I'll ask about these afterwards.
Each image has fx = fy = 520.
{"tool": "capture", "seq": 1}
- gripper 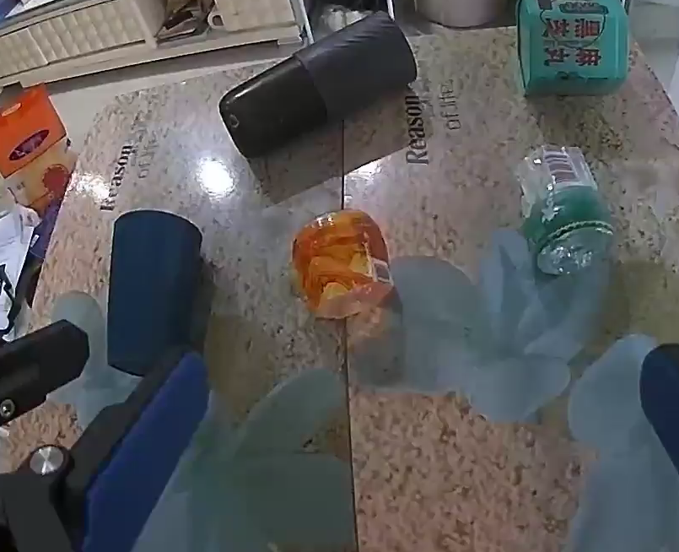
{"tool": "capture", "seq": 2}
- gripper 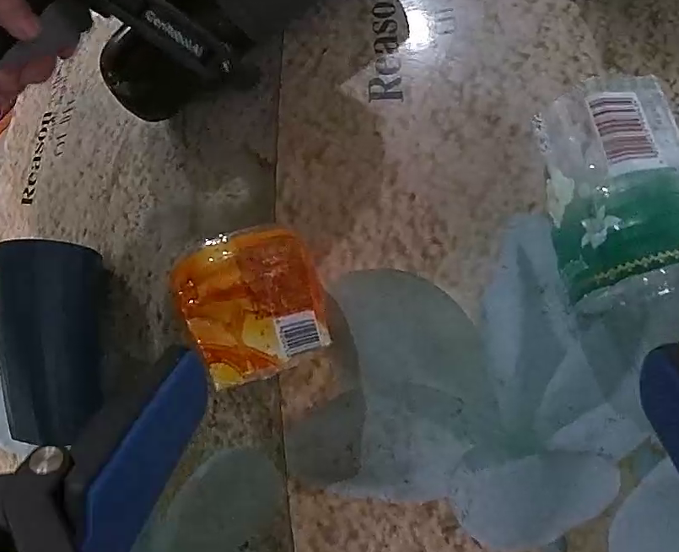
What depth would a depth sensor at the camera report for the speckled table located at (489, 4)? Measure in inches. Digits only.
9.9

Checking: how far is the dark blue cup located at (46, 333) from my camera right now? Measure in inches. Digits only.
10.1

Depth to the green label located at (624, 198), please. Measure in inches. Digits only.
5.8

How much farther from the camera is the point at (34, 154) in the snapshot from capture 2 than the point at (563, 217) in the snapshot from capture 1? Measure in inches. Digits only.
3.1

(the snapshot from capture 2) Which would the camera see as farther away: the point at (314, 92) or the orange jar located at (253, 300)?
point at (314, 92)

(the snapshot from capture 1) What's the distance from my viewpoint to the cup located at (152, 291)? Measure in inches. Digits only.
14.3

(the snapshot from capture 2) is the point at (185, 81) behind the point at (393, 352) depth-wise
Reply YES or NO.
YES.

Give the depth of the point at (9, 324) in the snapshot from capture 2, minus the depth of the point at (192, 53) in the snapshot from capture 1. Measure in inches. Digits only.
-62.0

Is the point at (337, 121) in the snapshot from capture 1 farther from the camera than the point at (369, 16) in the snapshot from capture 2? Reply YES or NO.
YES.

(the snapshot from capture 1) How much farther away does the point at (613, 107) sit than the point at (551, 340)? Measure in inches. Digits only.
3.2

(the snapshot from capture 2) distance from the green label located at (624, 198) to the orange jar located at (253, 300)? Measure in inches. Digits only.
5.5

